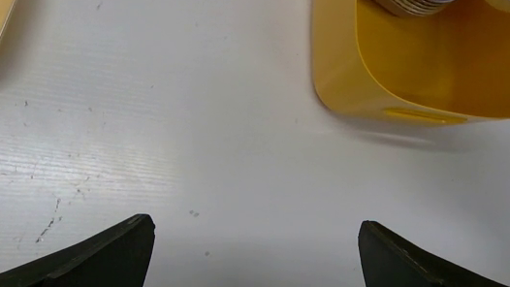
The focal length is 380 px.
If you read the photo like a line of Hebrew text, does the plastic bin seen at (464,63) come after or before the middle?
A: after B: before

B

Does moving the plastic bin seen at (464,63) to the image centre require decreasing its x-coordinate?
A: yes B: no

A

